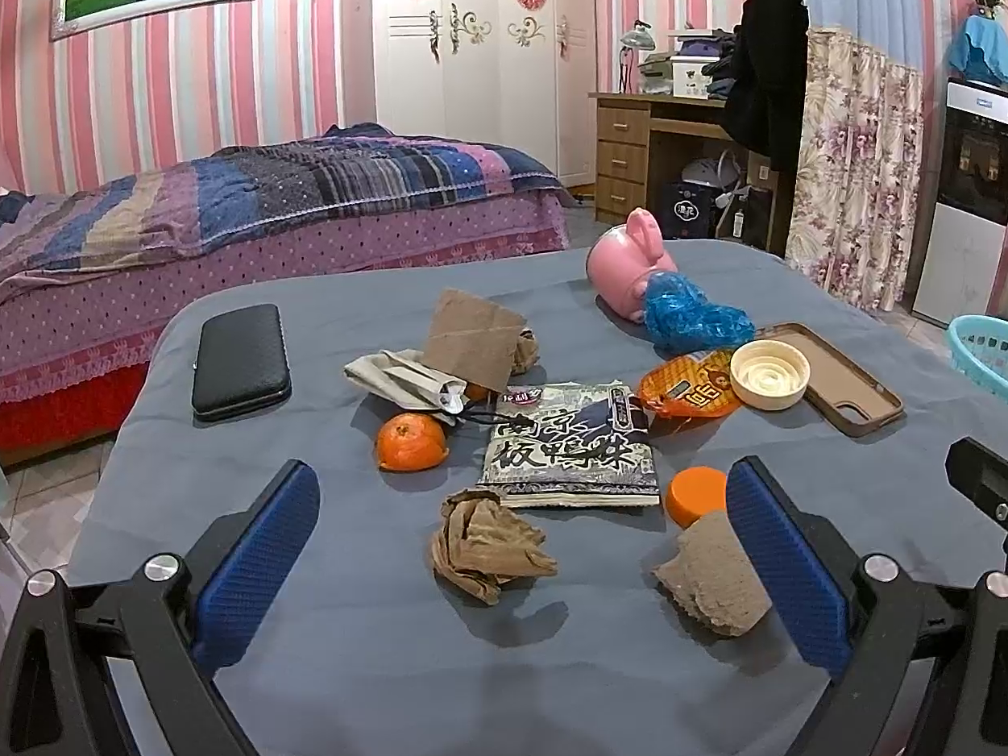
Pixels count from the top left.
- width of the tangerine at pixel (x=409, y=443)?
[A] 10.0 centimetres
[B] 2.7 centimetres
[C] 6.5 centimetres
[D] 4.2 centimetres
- D
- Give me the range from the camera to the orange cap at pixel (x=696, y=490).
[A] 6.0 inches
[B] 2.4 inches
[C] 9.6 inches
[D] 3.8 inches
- C
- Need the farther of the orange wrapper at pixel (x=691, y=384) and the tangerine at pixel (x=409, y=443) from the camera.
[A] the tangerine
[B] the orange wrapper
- B
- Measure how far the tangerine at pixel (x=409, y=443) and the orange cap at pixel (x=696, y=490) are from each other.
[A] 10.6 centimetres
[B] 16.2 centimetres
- B
